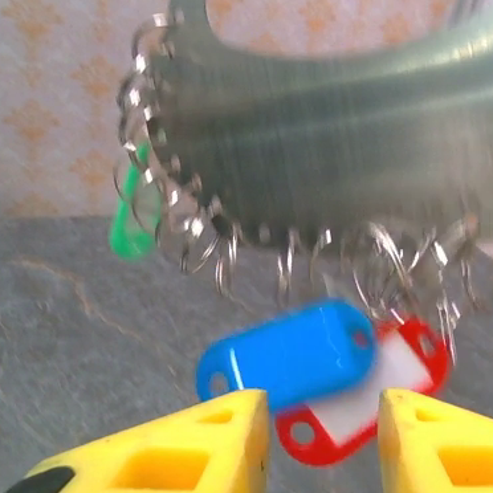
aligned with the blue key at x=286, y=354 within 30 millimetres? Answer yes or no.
yes
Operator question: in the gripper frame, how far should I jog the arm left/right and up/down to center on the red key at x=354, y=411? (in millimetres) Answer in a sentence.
Aligning the claw with the red key at x=354, y=411 in the gripper's frame takes 7 millimetres to the right and 26 millimetres down.
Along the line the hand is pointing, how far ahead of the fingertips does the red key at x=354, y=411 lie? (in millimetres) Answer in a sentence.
The approach-axis offset between the TCP and the red key at x=354, y=411 is 25 millimetres.
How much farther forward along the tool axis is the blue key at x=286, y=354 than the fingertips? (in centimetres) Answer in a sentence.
Depth-wise, along the approach, the blue key at x=286, y=354 lies in front of the fingers by 3.1 centimetres.
